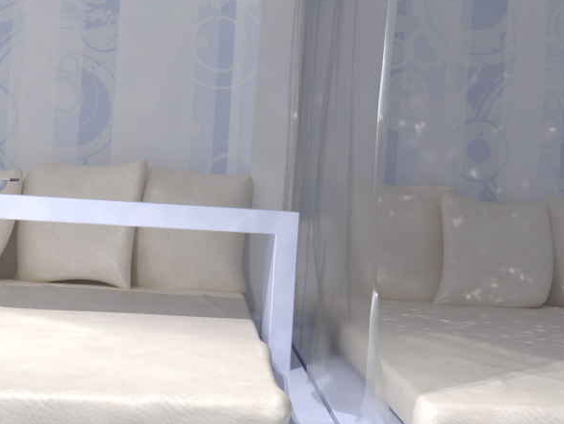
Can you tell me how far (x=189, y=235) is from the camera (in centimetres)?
345

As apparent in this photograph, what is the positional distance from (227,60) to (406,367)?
2.14 metres

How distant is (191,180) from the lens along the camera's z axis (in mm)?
3542

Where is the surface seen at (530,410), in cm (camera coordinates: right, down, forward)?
(50, 39, 168)

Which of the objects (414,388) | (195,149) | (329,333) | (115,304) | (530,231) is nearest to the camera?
(414,388)

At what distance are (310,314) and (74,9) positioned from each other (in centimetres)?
196

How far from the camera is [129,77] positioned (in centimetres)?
378

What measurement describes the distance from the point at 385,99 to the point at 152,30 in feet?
7.71

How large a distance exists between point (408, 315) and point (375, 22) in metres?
1.49

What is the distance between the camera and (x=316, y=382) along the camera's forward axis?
6.67ft

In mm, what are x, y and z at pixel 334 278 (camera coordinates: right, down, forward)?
(129, 162, 2088)

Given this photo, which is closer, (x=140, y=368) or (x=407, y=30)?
(x=140, y=368)

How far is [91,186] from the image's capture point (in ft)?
11.4

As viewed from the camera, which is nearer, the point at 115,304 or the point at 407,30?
the point at 115,304

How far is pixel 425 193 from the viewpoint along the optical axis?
3.67 meters

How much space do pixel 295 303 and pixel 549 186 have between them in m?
1.70

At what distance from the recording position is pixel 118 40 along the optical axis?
3770 mm

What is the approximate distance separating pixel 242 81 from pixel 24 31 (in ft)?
3.13

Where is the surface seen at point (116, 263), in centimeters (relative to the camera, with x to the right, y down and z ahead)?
(-64, 20, 332)

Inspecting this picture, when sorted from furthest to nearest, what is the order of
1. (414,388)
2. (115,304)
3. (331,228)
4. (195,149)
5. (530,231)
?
(195,149)
(530,231)
(115,304)
(331,228)
(414,388)

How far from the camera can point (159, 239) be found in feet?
11.3

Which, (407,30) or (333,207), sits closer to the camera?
(333,207)

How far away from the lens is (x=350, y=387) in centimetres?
189
